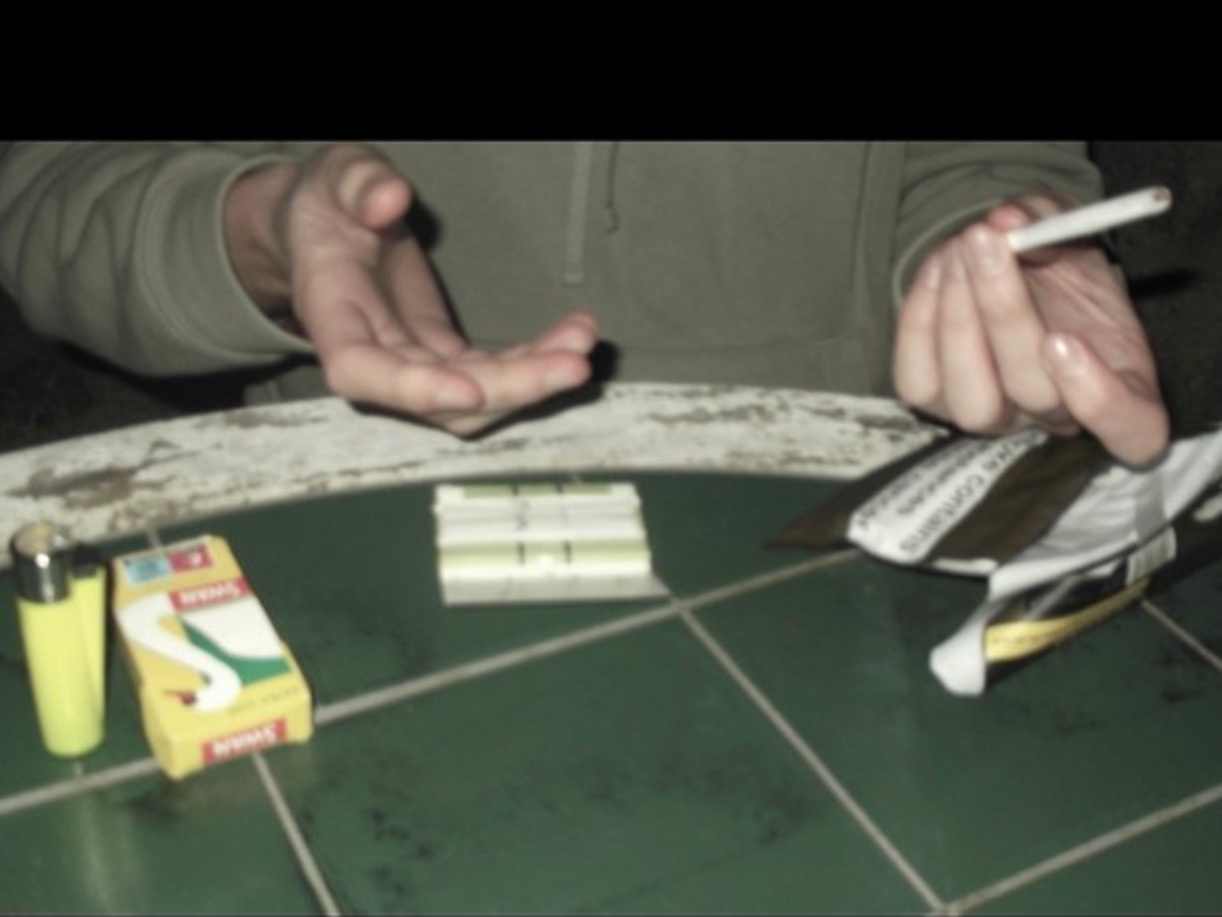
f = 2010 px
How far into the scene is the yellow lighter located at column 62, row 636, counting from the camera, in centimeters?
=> approx. 56.8 centimeters
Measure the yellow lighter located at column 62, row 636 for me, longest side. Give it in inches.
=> approx. 2.6 inches
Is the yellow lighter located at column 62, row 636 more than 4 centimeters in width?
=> no
